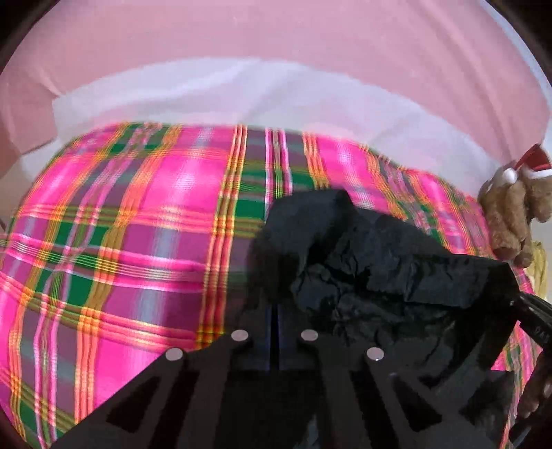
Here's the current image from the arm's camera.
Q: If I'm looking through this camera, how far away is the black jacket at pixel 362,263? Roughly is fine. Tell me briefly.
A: Roughly 0.20m from the viewpoint.
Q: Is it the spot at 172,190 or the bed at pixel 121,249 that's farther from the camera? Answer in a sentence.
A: I'd go with the spot at 172,190.
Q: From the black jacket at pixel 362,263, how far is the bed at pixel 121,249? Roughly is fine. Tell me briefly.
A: Approximately 0.26m.
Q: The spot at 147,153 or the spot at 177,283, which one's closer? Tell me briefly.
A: Should be the spot at 177,283.
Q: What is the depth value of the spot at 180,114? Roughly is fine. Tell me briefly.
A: Roughly 0.37m from the viewpoint.
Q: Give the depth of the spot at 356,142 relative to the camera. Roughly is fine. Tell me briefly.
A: Roughly 0.43m from the viewpoint.
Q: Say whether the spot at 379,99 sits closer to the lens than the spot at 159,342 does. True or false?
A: False
